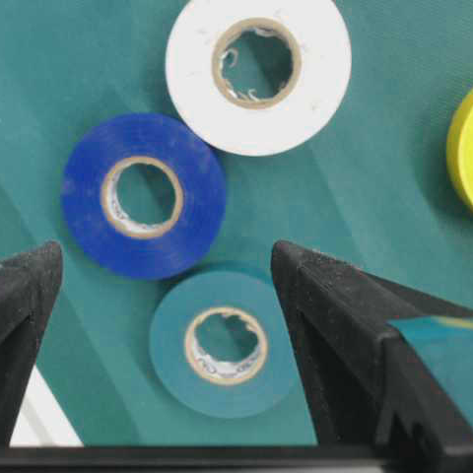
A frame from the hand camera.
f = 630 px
**Depth estimate for the white tape @ column 239, row 125, please.**
About 266 mm from the camera.

**Straight-line distance, the teal tape roll @ column 227, row 389 to the white tape @ column 239, row 125?**
About 121 mm, straight-line.

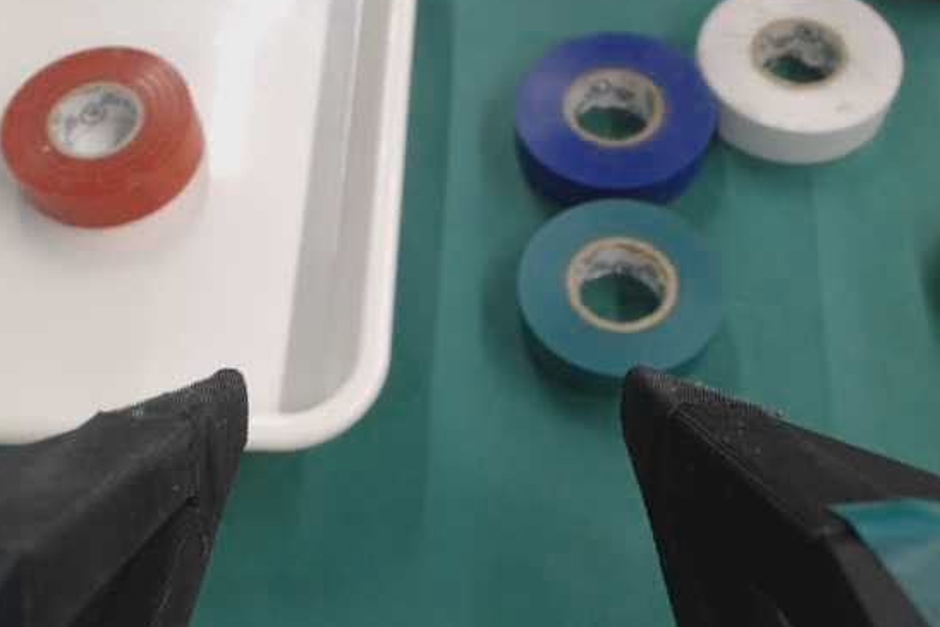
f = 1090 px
**Depth estimate for the teal tape roll @ column 598, row 244, please.**
About 387 mm from the camera.

**Straight-line distance, the teal tape roll @ column 598, row 244 to the blue tape @ column 573, row 167?**
About 34 mm, straight-line.

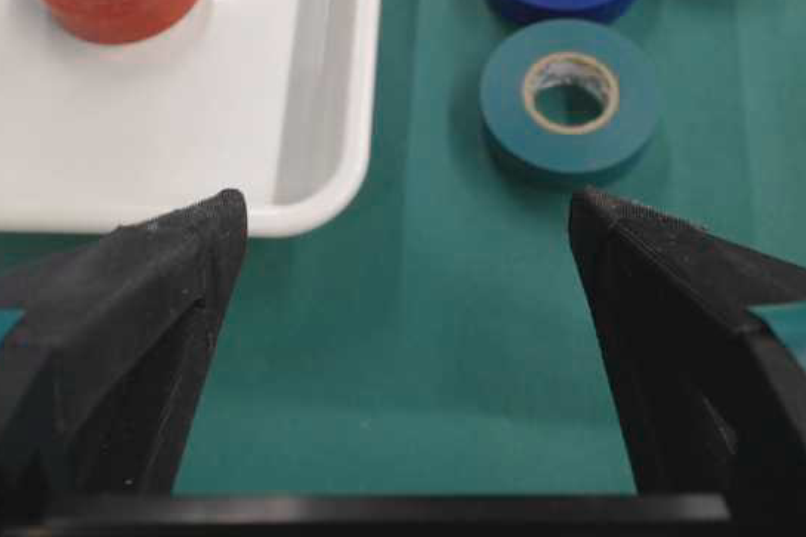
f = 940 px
**Depth estimate for the teal tape roll @ column 573, row 55, please.**
About 383 mm from the camera.

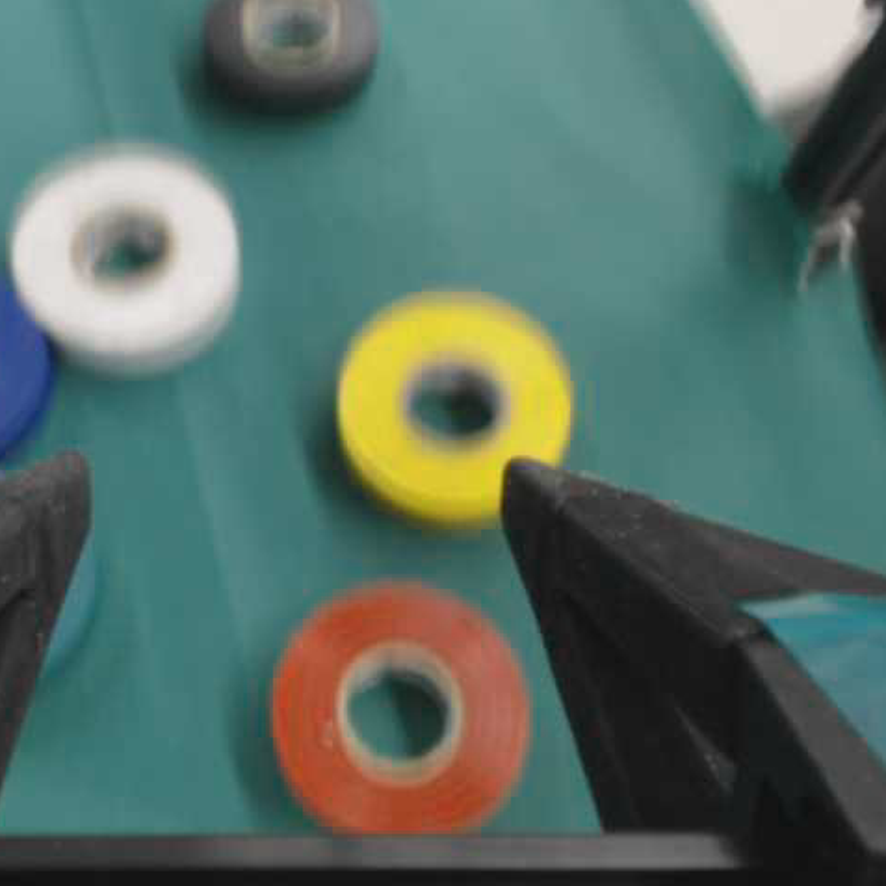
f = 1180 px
**Depth estimate for the white tape @ column 127, row 320, please.**
About 391 mm from the camera.

